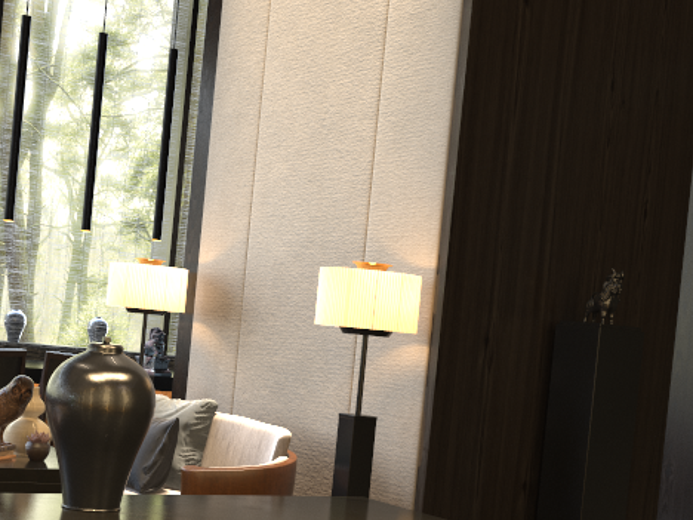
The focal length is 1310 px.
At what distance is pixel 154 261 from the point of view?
6293 millimetres

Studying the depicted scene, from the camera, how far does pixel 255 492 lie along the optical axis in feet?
15.6

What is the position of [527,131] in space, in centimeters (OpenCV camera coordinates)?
(69, -49, 504)

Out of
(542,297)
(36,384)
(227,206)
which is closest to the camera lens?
(542,297)

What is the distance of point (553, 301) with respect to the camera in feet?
16.8

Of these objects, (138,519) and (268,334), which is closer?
(138,519)

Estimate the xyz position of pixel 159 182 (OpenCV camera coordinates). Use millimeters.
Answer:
(-1235, -502, 8743)

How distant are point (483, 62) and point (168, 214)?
560 centimetres

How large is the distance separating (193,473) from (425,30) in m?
1.91

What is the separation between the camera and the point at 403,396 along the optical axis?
16.4 feet

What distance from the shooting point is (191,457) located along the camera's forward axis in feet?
18.3

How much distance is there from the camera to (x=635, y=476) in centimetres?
540

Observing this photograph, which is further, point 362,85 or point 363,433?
point 362,85

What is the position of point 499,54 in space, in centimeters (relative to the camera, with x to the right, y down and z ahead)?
(57, -76, 496)

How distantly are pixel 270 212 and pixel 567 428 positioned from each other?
5.87 feet

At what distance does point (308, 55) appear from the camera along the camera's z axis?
5844mm

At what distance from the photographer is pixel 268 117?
608 cm

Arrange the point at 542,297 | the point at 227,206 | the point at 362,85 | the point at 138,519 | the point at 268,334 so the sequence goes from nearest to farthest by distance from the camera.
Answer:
the point at 138,519
the point at 542,297
the point at 362,85
the point at 268,334
the point at 227,206

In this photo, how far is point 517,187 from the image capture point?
197 inches

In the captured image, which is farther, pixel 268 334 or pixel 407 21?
pixel 268 334

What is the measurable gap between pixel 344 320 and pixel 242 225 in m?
1.67

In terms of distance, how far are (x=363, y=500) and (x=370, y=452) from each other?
11.5 inches

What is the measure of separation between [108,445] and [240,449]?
5.90ft
